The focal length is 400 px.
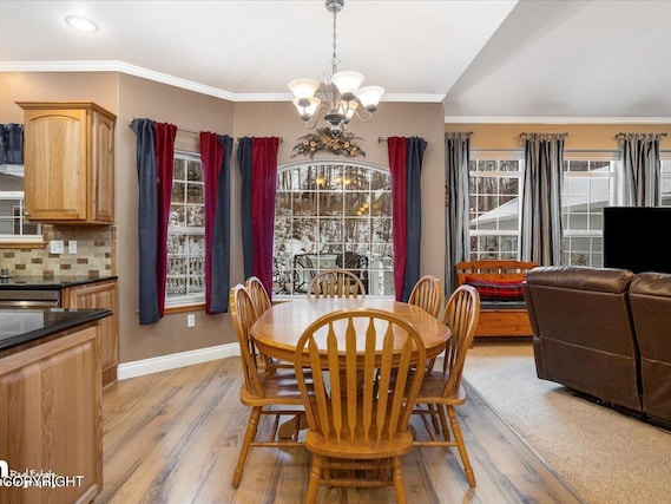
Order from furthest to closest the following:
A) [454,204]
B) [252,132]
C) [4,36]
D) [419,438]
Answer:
[454,204] > [252,132] > [4,36] > [419,438]

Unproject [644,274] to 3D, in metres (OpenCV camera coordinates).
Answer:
(1.88, 0.14, 2.44)

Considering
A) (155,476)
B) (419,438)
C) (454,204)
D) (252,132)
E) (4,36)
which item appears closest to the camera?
(155,476)

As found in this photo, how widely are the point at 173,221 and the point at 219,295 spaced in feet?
2.85

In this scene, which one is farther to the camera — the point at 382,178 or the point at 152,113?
the point at 382,178

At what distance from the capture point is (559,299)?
2.84 m

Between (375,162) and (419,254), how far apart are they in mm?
1092

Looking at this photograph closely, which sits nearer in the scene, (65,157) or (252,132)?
(65,157)

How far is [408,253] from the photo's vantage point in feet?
13.7

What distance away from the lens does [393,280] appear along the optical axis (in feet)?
14.6

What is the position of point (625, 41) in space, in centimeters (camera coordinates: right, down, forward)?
(287, -208, 396)

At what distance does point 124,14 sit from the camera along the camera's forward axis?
9.28ft

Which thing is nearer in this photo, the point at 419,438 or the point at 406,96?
the point at 419,438

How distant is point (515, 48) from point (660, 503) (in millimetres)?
3901

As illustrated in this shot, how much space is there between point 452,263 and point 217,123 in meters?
3.27

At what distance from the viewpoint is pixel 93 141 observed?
3.20 metres

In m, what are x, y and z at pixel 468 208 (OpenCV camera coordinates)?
(1.75, -0.57, 5.23)

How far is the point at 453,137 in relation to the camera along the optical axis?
5165mm

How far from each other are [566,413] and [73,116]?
4293mm

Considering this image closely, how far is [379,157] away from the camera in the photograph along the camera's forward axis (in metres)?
4.27

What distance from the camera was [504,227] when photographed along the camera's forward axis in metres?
5.43

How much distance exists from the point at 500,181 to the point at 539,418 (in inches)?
142

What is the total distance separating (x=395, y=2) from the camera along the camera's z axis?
2717 millimetres
